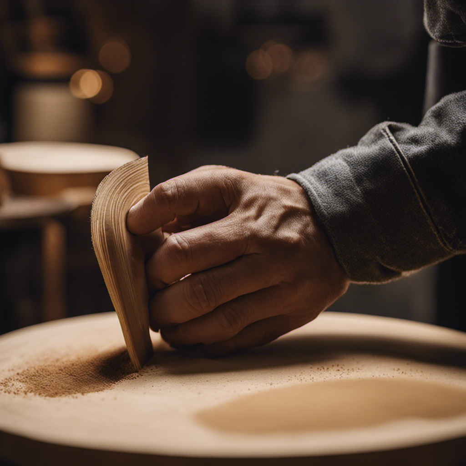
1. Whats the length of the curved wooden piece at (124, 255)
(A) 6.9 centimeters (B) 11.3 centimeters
(B)
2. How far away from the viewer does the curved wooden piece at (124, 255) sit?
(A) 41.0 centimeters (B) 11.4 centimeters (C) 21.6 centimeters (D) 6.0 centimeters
(A)
